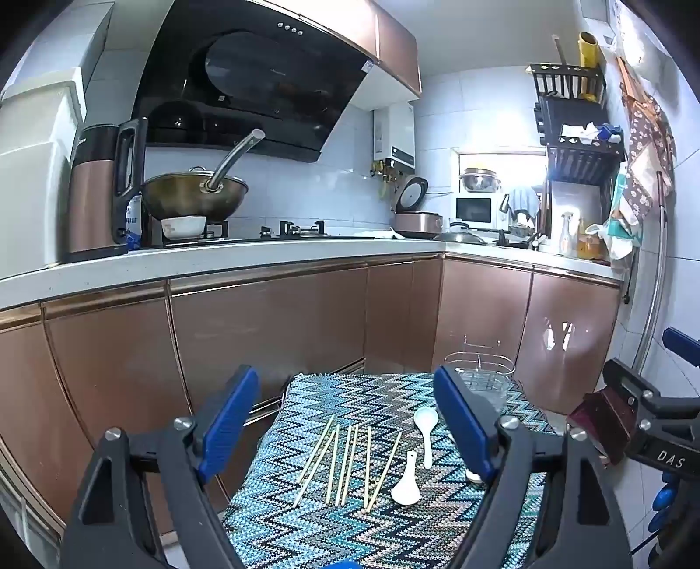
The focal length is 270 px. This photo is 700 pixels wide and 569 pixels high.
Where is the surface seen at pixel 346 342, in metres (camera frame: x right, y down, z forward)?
(-0.001, 0.144, 0.802)

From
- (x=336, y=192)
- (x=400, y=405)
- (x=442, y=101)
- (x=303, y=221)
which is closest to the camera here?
(x=400, y=405)

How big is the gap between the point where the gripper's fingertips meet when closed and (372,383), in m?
0.550

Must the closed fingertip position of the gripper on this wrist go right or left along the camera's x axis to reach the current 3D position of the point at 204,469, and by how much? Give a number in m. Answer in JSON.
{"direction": "left", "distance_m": 0.045}

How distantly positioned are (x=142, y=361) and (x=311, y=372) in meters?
0.447

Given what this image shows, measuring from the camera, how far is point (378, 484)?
1.115ft

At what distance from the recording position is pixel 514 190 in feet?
3.880

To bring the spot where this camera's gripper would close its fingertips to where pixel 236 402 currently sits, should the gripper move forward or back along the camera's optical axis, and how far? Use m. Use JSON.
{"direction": "back", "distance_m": 0.032}

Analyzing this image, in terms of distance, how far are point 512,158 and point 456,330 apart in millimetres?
1262

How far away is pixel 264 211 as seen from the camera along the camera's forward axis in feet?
3.698

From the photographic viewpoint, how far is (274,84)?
71.4 cm

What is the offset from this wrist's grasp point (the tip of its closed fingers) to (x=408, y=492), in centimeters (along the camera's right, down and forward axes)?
(9.2, 25.8, 18.2)

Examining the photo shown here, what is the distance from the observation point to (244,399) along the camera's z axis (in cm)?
10.7

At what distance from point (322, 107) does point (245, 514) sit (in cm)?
131.0

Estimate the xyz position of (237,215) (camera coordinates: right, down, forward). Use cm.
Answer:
(-46.2, -33.5, 103.6)

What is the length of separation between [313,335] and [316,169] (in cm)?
96.6

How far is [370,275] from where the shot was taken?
32.71 inches

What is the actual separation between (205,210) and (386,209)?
137.7 cm

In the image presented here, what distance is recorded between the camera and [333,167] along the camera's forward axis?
54.03 inches

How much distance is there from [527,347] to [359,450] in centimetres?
99.7

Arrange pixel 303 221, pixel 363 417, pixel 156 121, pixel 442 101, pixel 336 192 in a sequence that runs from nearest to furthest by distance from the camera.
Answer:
1. pixel 363 417
2. pixel 156 121
3. pixel 303 221
4. pixel 336 192
5. pixel 442 101

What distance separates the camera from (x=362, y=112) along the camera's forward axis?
1.447 m

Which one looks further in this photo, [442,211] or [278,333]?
[442,211]

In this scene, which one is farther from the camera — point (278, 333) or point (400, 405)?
point (278, 333)

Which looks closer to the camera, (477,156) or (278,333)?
(278,333)

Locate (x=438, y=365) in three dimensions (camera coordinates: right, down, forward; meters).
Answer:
(0.492, 0.379, 1.353)

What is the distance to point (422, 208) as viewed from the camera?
6.006ft
